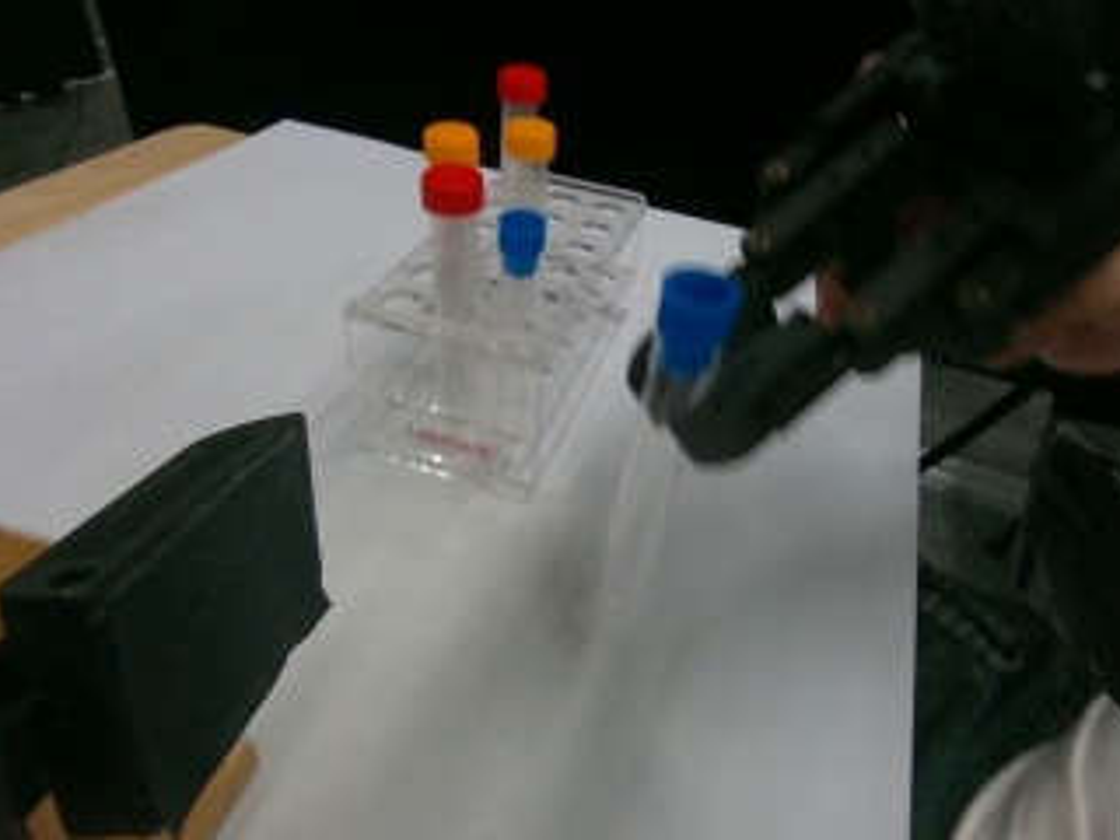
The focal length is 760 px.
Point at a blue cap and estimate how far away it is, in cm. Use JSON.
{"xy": [701, 288], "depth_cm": 16.2}
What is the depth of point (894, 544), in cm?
31.8
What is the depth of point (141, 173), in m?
0.549
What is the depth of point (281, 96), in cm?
127.4
